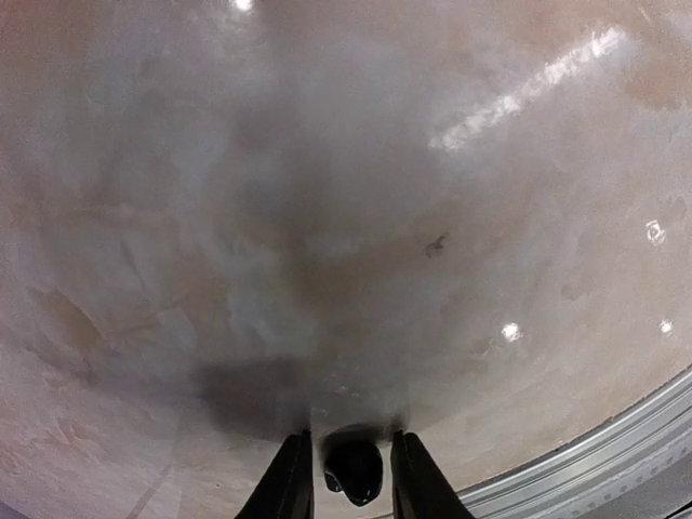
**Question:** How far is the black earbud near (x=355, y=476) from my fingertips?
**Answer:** From the fingertips, the distance to the black earbud near (x=355, y=476) comes to 0.3 inches.

